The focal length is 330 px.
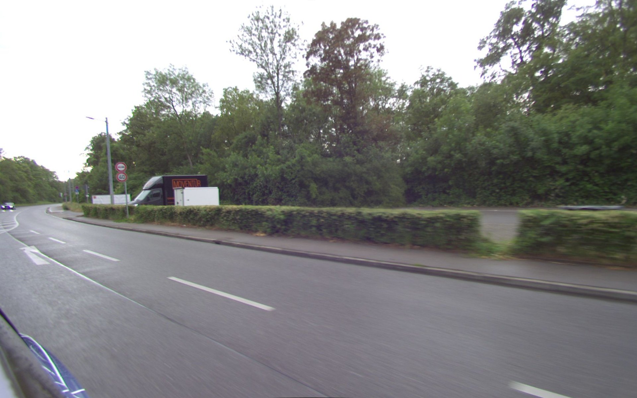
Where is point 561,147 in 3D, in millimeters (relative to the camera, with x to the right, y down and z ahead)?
(14472, -2847, 19316)

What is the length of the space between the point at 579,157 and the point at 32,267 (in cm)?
2549

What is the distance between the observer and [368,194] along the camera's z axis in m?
25.0

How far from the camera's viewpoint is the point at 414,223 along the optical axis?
8061mm

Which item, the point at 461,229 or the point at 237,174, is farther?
the point at 237,174

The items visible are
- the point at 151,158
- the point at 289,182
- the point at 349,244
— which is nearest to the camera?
the point at 349,244

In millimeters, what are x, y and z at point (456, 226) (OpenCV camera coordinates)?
(3201, 613, 7420)

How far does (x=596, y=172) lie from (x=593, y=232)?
16.9 metres

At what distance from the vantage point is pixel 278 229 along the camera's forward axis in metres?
11.5

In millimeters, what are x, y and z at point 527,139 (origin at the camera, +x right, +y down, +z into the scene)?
(13639, -3626, 21167)

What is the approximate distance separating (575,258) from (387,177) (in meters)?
19.6

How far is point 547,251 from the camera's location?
6.49 m

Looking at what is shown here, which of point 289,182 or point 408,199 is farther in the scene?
point 289,182

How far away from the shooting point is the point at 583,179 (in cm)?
1930

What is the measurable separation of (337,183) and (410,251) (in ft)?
63.2

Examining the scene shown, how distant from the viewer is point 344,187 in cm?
2641

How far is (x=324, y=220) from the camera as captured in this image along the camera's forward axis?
997cm

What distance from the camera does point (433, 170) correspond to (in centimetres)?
2481

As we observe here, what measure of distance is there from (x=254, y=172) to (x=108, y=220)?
41.8 ft

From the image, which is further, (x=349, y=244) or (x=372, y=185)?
(x=372, y=185)

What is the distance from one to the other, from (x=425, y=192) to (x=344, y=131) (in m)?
9.10

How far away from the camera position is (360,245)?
8904 mm

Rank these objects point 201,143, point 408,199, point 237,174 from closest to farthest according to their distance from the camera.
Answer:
point 408,199 < point 237,174 < point 201,143
